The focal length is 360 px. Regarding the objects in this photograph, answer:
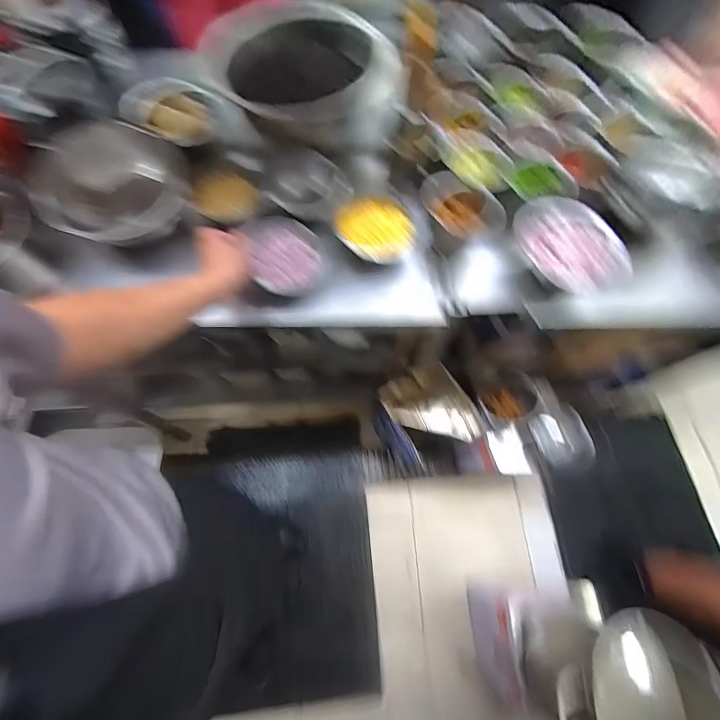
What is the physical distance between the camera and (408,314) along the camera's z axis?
673 millimetres

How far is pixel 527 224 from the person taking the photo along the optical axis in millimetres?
693

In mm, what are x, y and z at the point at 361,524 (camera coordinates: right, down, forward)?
(6, 636, 1394)

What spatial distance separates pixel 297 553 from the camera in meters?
1.34

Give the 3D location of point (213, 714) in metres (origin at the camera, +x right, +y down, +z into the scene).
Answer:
(-0.440, 1.062, 1.080)

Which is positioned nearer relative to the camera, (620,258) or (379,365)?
(620,258)

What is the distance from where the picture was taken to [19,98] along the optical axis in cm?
71.3

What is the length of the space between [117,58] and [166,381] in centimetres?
91.0

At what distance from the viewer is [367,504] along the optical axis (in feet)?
4.62

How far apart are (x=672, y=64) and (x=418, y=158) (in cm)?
73.3

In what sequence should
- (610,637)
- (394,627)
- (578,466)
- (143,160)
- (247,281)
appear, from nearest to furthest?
(247,281) < (143,160) < (610,637) < (394,627) < (578,466)

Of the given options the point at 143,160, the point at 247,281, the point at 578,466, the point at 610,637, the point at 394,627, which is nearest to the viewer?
the point at 247,281

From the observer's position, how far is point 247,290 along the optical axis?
618 millimetres

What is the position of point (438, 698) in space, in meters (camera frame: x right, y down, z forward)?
(0.242, 1.038, 1.103)

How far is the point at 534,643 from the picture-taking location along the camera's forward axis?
871mm

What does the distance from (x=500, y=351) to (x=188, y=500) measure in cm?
119.8

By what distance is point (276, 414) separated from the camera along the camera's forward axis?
1429 millimetres

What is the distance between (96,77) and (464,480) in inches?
61.97

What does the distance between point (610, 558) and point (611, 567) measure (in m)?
0.04

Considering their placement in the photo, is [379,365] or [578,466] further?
[578,466]

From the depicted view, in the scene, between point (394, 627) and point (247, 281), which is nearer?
point (247, 281)

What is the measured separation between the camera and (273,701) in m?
1.12

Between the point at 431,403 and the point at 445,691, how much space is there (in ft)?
2.90
